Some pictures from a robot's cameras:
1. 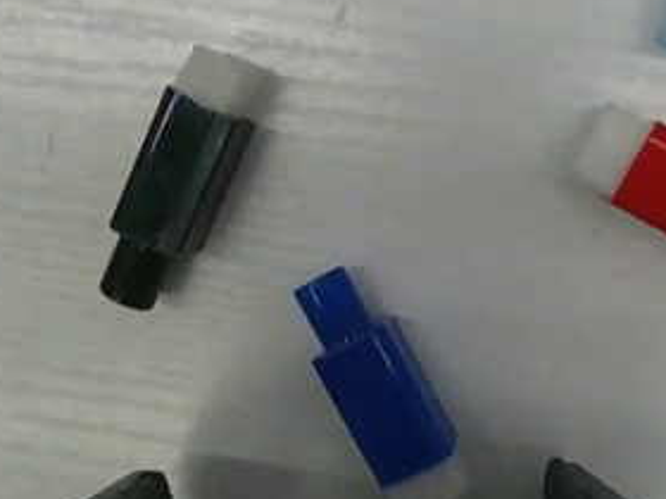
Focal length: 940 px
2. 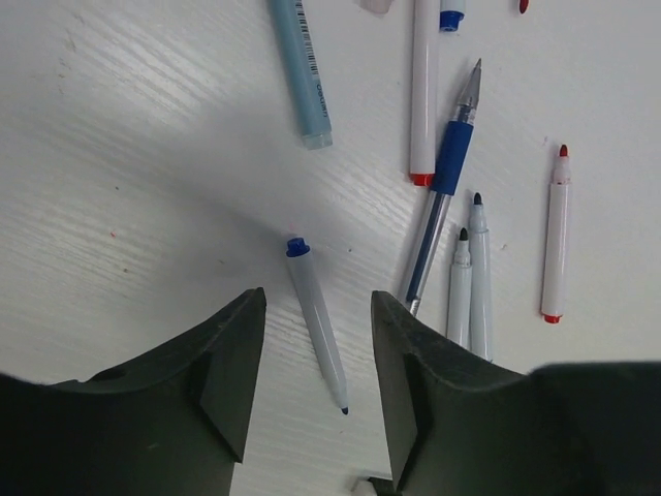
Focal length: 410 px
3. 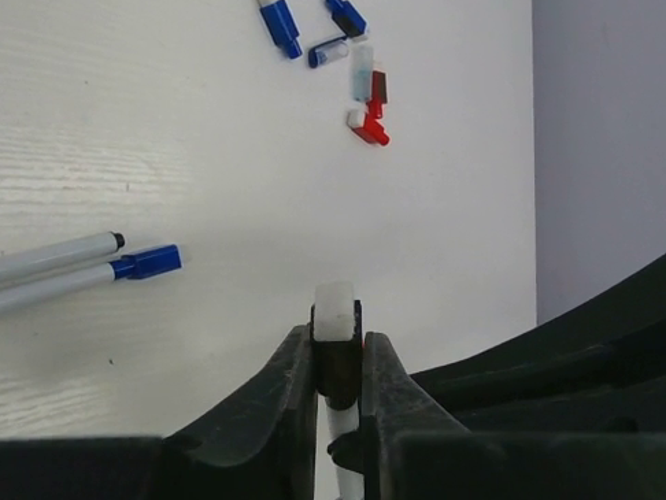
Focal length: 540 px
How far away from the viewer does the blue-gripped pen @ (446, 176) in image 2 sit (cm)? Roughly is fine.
17 cm
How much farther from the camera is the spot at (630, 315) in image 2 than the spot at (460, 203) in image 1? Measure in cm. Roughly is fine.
8 cm
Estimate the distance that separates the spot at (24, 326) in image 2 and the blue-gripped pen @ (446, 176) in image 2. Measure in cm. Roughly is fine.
17 cm
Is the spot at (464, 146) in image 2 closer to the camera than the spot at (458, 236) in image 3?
yes
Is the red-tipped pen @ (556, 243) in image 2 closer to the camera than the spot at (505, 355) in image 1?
no
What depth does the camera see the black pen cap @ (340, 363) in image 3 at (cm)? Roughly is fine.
13 cm
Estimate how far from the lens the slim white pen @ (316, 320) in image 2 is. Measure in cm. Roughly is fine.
17 cm
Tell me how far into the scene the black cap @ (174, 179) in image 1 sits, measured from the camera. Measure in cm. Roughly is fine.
14 cm
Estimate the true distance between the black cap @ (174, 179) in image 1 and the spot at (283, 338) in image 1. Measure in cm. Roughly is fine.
3 cm
